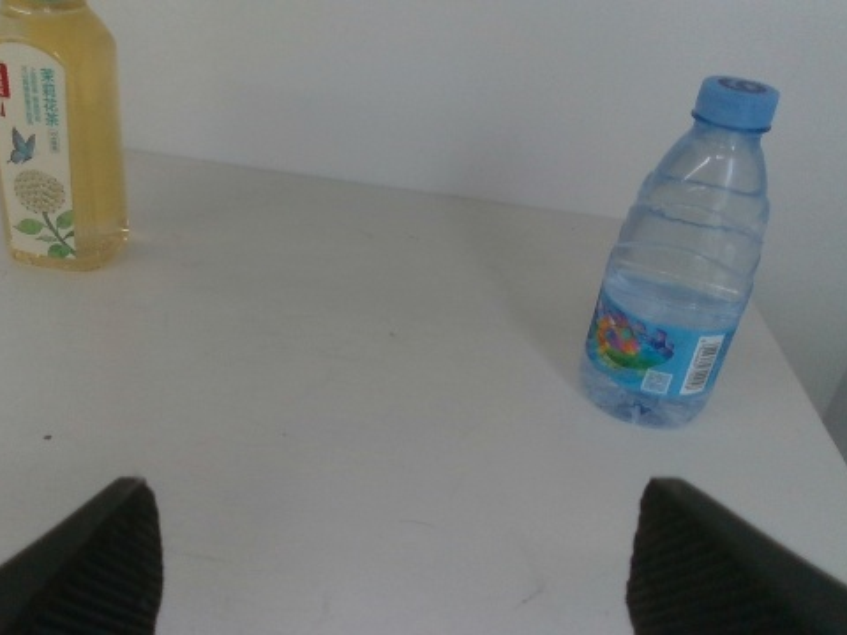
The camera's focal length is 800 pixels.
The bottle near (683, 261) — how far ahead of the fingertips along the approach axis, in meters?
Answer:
0.245 meters.
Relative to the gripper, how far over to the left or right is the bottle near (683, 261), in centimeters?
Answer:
Right by 13.7 centimeters.
